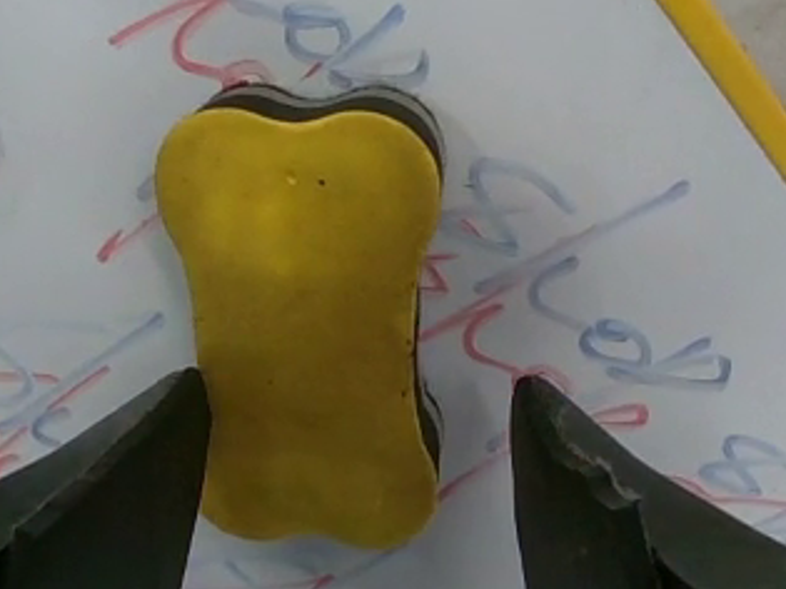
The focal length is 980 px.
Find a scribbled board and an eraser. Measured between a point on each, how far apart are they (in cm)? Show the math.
Scribbled board: pixel (672, 153), depth ≈ 14.9 cm
Eraser: pixel (310, 325), depth ≈ 14.1 cm
Difference across the image ≈ 6.0 cm
Depth difference = 14.9 - 14.1 = 0.8 cm
Straight-line distance = √(difference across the image² + depth difference²) = √(6.0² + 0.8²) = 6.1 cm
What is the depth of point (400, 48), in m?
0.144
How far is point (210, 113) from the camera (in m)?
0.136
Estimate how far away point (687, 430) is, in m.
0.169
